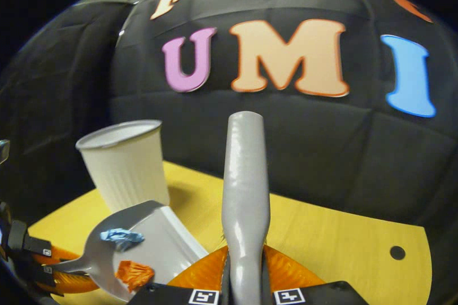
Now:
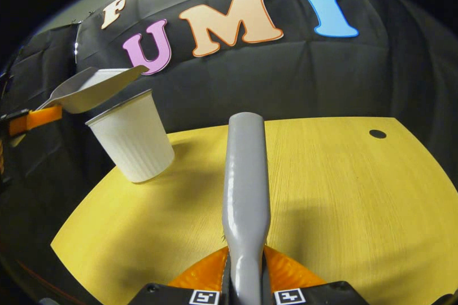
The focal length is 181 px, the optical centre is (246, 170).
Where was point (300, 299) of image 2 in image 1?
on the gripper
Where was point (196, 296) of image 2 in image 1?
on the gripper
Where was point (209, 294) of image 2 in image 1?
on the gripper
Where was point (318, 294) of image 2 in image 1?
on the gripper
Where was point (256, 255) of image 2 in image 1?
on the gripper
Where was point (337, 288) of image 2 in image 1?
on the gripper
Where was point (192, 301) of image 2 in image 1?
on the gripper
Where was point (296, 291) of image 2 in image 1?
on the gripper
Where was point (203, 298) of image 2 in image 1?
on the gripper
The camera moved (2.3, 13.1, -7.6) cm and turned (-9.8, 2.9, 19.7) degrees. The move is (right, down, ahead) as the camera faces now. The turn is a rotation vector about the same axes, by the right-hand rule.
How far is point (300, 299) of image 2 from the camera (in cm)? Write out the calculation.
In image 1: it moves with the camera, so can't triangulate
Depth by eye ≈ 5.8 cm
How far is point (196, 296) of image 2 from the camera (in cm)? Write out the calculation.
In image 1: it moves with the camera, so can't triangulate
Depth by eye ≈ 6.3 cm
